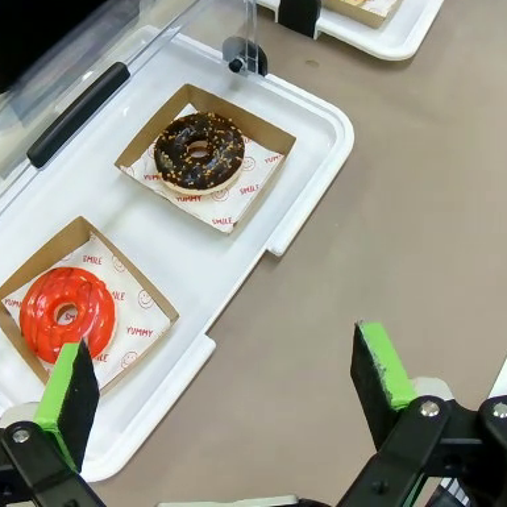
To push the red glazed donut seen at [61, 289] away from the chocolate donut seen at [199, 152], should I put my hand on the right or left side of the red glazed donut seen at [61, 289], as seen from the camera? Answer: right
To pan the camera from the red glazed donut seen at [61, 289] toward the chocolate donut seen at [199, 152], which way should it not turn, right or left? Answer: left
